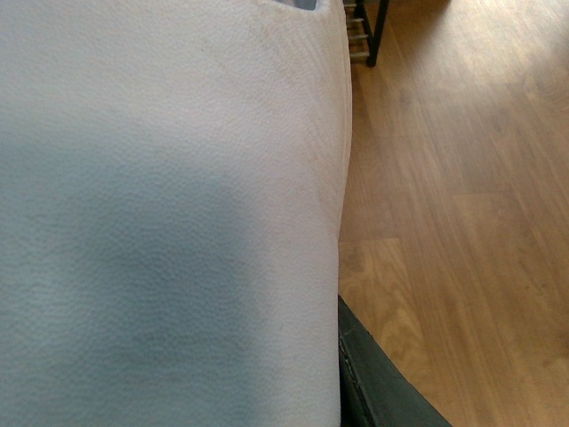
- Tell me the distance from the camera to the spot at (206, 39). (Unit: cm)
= 6.2
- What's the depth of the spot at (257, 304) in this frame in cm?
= 6.3
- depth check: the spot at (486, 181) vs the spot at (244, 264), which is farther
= spot at (486, 181)
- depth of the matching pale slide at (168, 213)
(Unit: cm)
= 5.9
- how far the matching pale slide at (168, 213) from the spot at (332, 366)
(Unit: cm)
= 4.3
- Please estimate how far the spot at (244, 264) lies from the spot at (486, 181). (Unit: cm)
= 62.9
